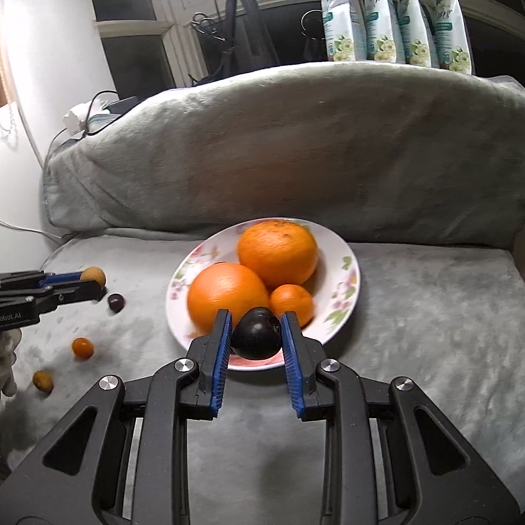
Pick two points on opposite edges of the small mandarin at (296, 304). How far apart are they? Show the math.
True span ≈ 3.7 cm
Opposite edges: (270, 293), (313, 311)
Span in pixels = sqrt((313 - 270)^2 + (311 - 293)^2) = 47 px
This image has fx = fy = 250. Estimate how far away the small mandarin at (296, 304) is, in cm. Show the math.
Distance from the camera = focal length * true span / span in pixels = 250 * 3.7 / 47 = 19.7 cm
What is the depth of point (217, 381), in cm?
7.2
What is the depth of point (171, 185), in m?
0.29
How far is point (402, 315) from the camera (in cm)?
18.3
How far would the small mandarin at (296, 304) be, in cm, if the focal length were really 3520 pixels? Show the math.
Distance from the camera = focal length * true span / span in pixels = 3520 * 3.7 / 47 = 277.1 cm
